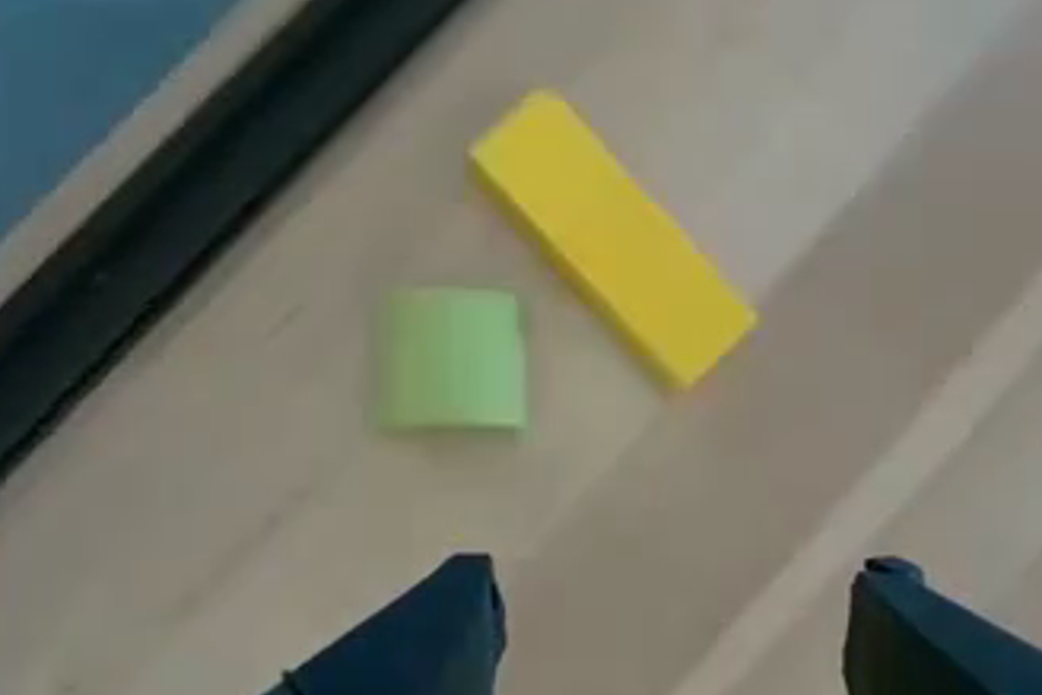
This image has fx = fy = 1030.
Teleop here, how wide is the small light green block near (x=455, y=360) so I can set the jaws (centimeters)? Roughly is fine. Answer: 3
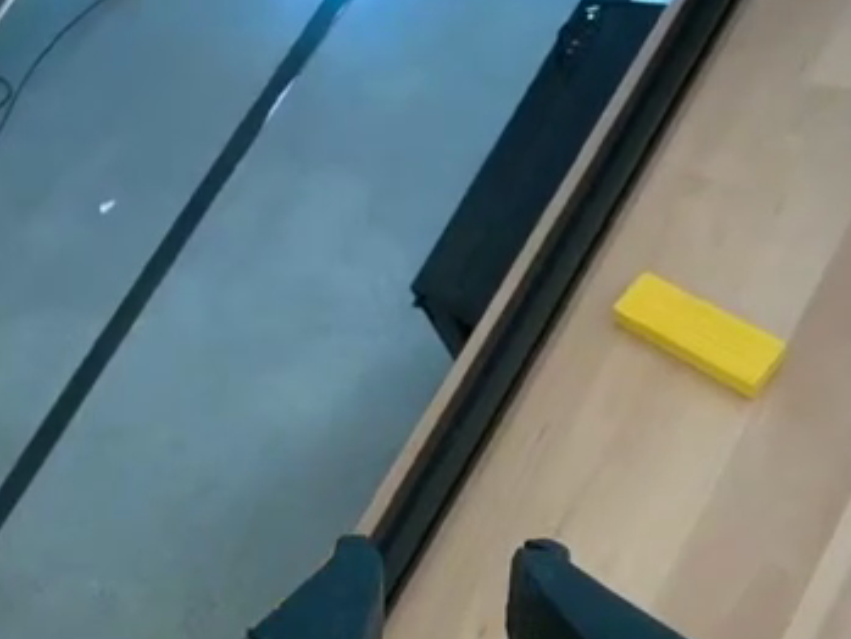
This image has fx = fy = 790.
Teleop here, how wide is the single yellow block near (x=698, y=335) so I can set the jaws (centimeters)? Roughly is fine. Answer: 3
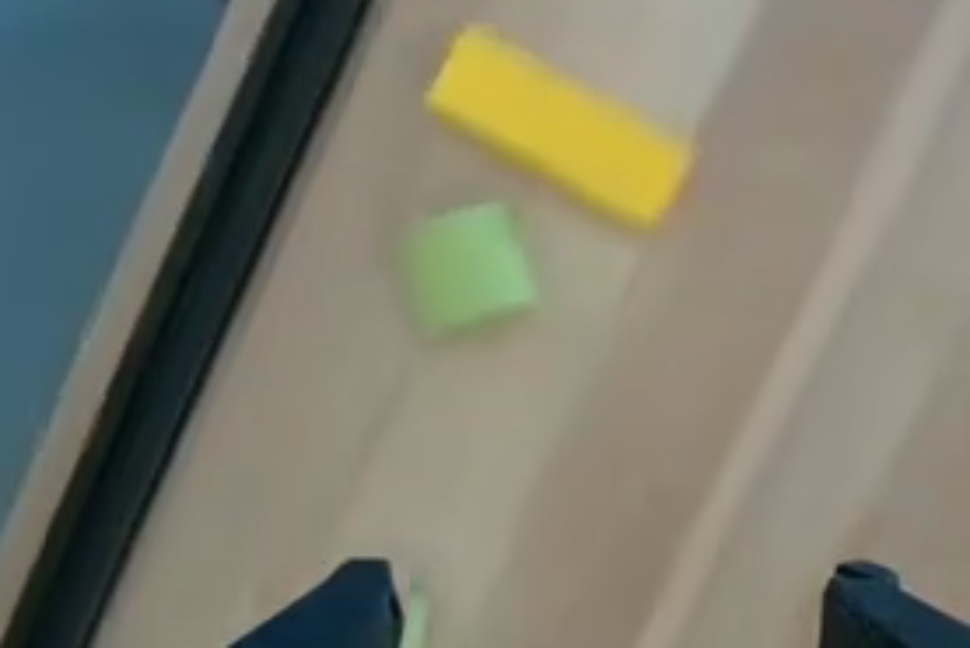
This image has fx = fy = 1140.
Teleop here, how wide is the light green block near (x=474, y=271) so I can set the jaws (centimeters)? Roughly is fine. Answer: 3
